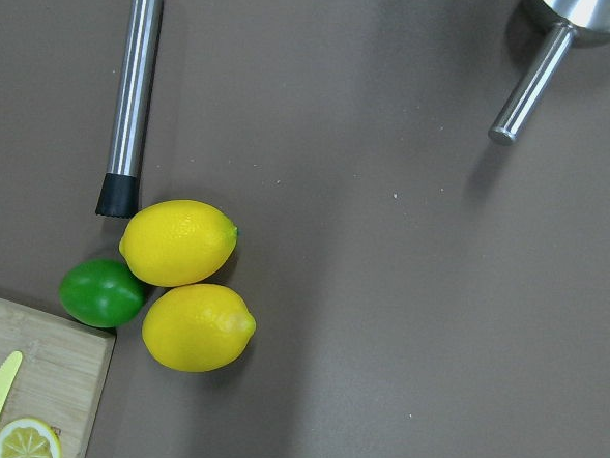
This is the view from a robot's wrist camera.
The estimated depth of the spot at (229, 280) from the camera is 402 mm.
In this image, the depth of the spot at (410, 107) is roughly 391 mm.
Relative to the camera, the spot at (342, 232) sits at a depth of 394 mm.
